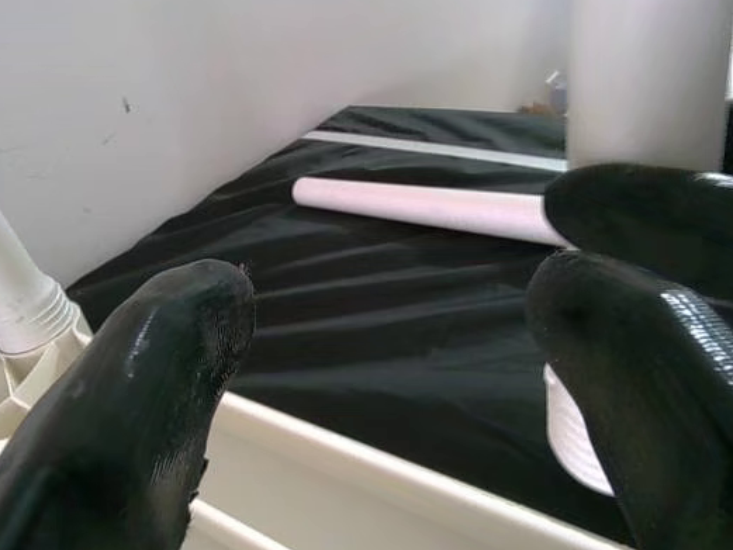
real distance the spot at x=130, y=315 to the spot at x=172, y=207: 53.2 centimetres
more distant: the spot at x=491, y=529 or the spot at x=396, y=30: the spot at x=396, y=30
far object the spot at x=172, y=207 vs the spot at x=654, y=308: the spot at x=172, y=207
the spot at x=130, y=315 camera distance: 7.1 centimetres
farther of the spot at x=595, y=346 and the spot at x=726, y=45: the spot at x=726, y=45
